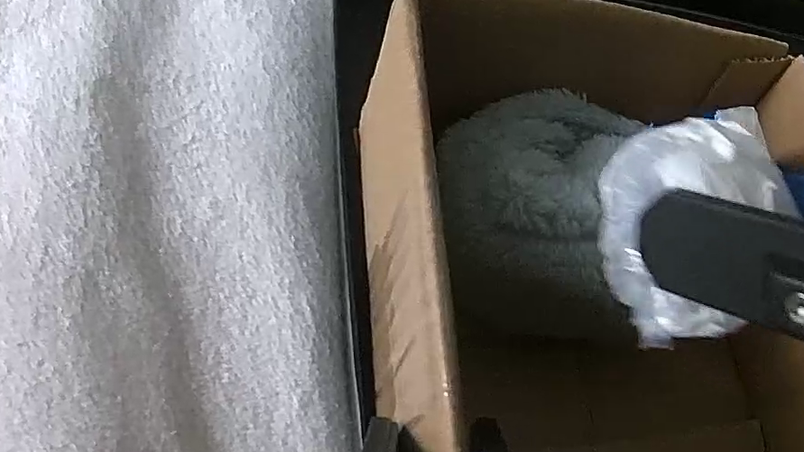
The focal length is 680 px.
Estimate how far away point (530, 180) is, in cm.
19.1
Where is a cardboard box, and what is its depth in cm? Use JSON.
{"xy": [747, 408], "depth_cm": 23.8}
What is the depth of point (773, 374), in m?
0.223
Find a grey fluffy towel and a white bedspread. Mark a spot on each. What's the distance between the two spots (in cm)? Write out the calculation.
Grey fluffy towel: pixel (522, 168), depth ≈ 19.4 cm
White bedspread: pixel (30, 237), depth ≈ 21.9 cm
Gap in the image plane ≈ 17.8 cm
Depth gap = 21.9 - 19.4 = 2.5 cm
Total distance = √(gap in the image plane² + depth gap²) = √(17.8² + 2.5²) = 18.0 cm
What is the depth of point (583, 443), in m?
0.214
